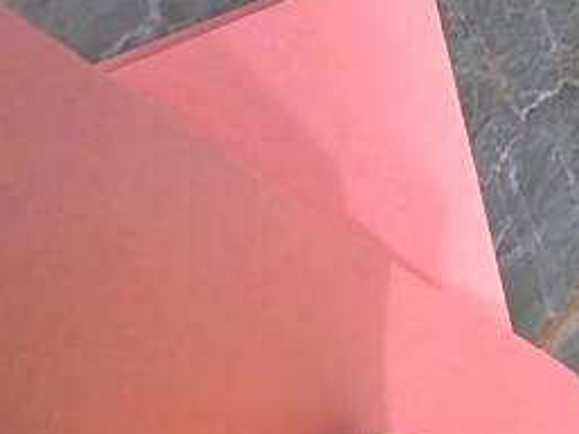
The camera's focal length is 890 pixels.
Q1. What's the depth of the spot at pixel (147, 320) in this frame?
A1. about 7.6 centimeters

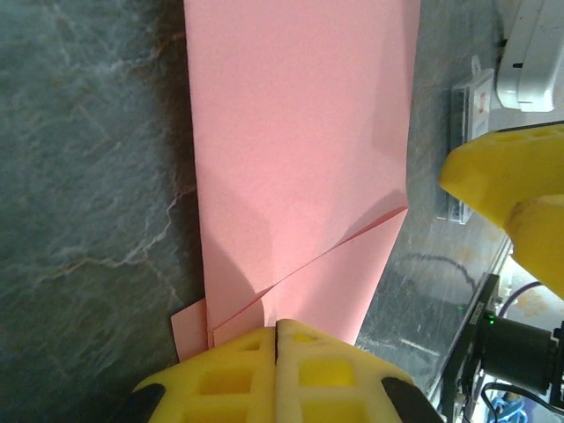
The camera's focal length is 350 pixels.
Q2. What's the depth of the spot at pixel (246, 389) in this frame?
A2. about 6.8 centimeters

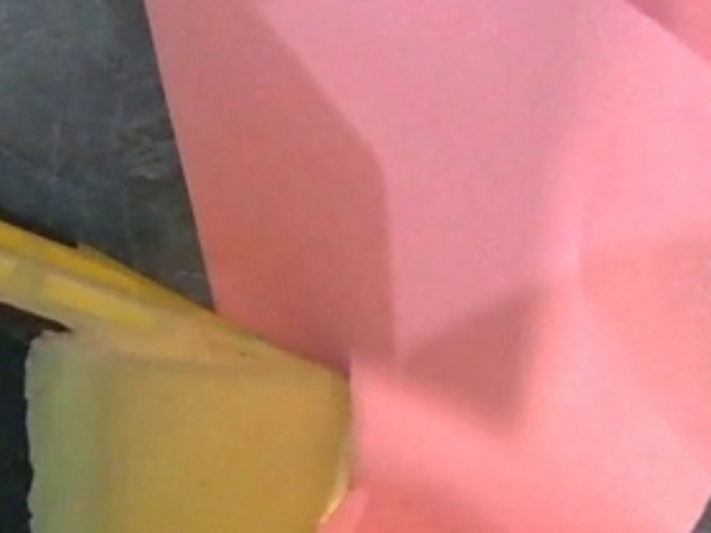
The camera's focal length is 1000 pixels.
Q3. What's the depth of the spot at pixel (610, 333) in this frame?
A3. about 8.9 centimeters

